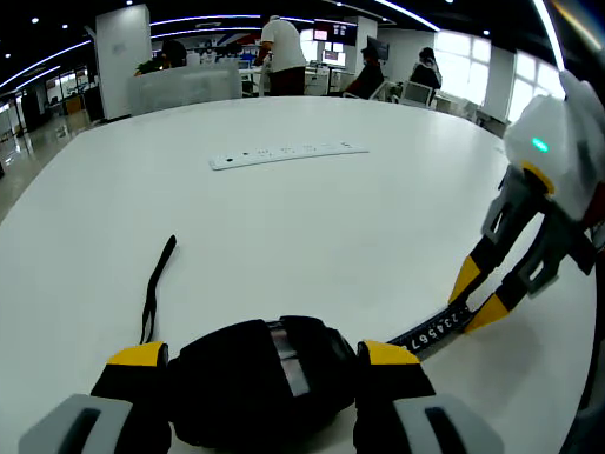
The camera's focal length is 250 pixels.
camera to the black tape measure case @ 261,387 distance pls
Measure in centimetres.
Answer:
7.2 cm.
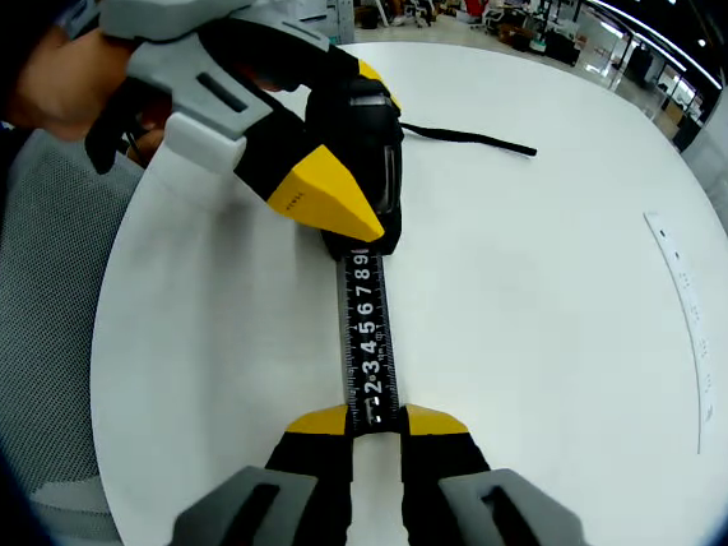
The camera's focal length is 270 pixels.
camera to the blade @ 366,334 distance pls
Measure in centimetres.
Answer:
12.5 cm.
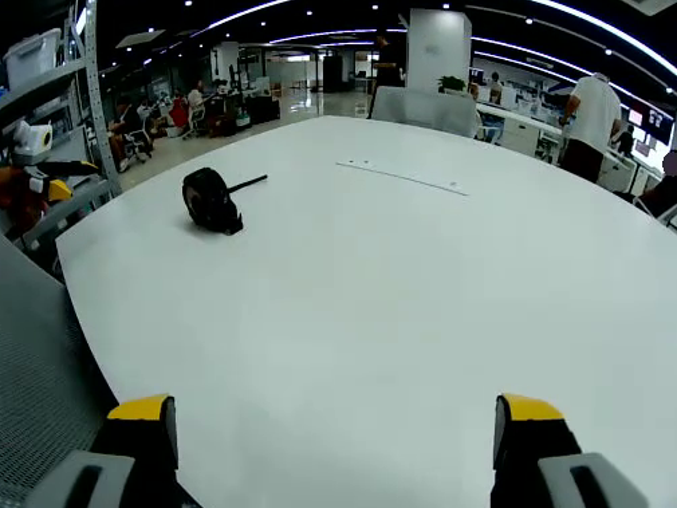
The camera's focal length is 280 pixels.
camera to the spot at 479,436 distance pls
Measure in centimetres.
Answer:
16.2 cm.
